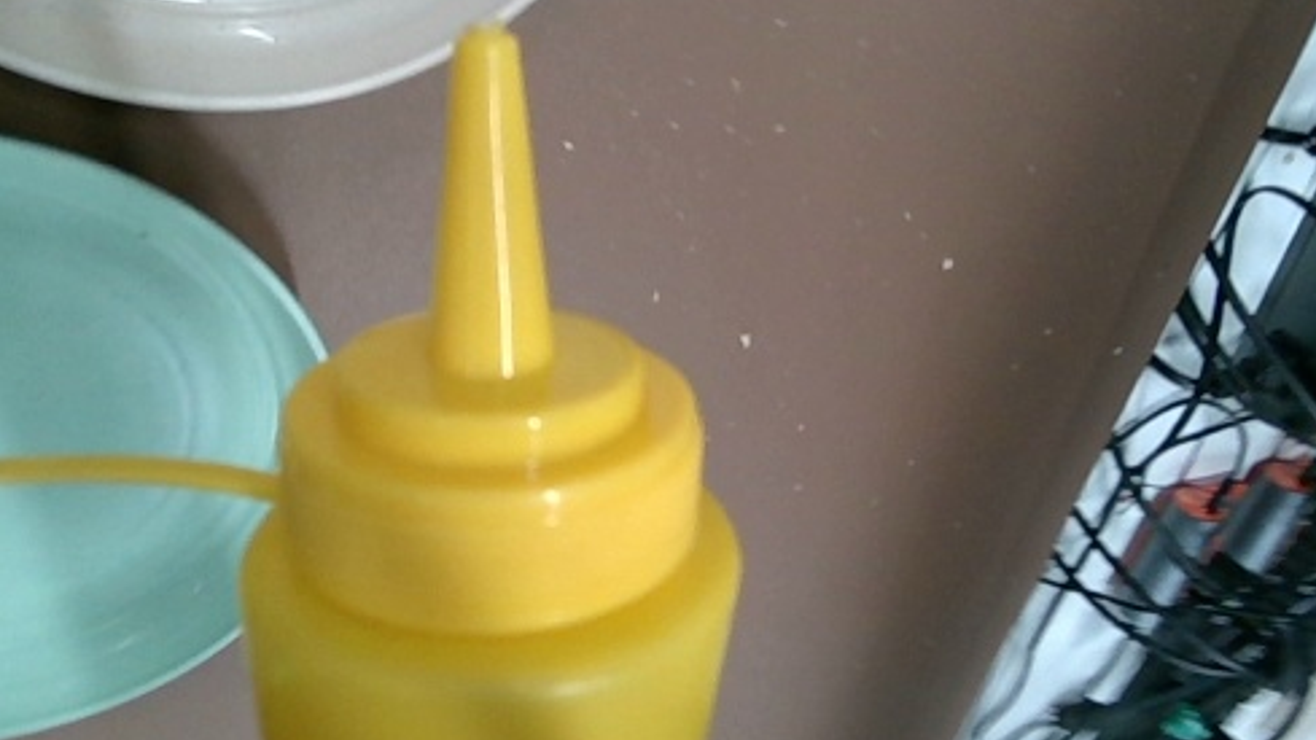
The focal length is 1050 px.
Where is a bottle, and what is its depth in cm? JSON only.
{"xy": [493, 563], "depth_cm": 8.1}
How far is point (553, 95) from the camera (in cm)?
29.7
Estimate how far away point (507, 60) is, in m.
0.087
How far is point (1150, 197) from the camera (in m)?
0.435
